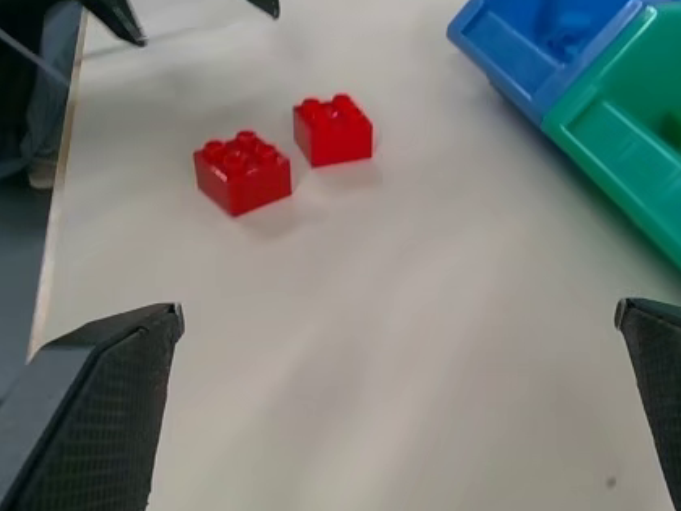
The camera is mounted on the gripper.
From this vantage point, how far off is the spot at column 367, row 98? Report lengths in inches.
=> 14.1 inches, roughly.
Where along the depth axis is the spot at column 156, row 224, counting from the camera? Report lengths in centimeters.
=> The spot at column 156, row 224 sits about 26.8 centimeters away.
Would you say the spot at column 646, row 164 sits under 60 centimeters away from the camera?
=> yes
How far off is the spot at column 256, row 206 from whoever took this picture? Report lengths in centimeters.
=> Roughly 27.7 centimeters.
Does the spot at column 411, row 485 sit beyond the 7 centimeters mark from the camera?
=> yes
